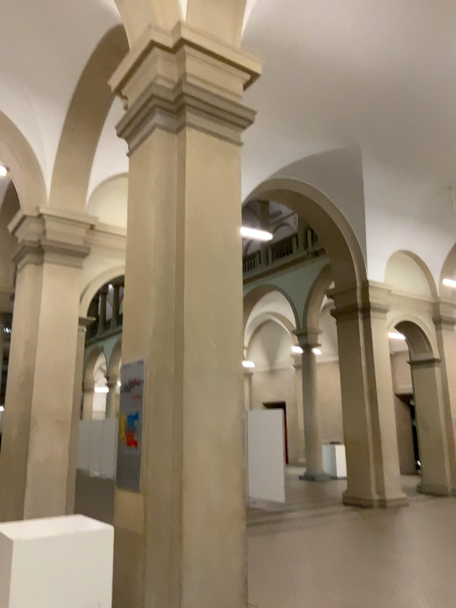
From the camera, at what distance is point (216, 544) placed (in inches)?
136

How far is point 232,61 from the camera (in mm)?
4336

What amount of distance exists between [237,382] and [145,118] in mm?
2325

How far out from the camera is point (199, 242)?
3908 mm

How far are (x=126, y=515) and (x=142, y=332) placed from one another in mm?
1304

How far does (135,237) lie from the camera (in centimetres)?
416

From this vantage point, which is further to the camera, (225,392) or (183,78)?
(183,78)

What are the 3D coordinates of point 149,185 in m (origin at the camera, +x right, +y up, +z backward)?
(-0.65, 0.96, -4.15)

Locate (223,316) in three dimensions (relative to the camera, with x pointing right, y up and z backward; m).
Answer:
(-0.04, -0.10, -3.86)

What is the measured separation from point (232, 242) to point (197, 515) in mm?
2023

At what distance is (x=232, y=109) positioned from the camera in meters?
4.27

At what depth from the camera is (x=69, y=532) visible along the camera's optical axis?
300 cm

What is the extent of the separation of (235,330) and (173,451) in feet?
3.27

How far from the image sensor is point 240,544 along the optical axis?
140 inches

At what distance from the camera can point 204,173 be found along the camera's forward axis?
406cm

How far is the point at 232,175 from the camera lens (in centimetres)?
418

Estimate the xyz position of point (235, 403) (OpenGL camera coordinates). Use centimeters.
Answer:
(5, -75, -374)

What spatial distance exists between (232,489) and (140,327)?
4.47 ft

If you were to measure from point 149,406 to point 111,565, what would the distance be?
1.08m
